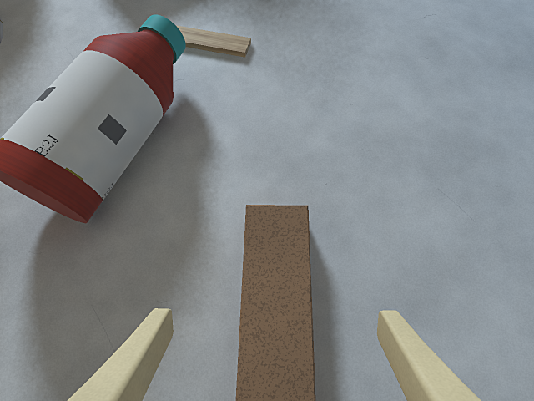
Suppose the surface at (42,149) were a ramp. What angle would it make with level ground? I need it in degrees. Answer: 23
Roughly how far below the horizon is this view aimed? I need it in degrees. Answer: 64
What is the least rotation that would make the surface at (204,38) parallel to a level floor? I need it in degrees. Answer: 0
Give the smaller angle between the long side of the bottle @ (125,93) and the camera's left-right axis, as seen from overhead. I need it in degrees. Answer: 67
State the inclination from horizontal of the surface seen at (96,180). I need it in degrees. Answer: 82
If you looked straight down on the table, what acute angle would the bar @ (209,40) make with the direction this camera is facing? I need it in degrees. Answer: 73
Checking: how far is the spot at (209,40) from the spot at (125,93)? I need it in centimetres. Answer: 11.1
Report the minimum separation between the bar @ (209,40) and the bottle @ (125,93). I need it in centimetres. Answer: 2.5
